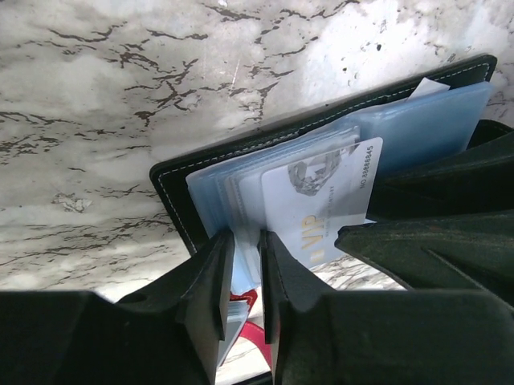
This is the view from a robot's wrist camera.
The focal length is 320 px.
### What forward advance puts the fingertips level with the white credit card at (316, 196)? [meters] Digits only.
0.011

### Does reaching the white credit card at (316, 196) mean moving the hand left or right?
right

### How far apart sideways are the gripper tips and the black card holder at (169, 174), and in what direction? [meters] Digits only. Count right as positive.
-0.027

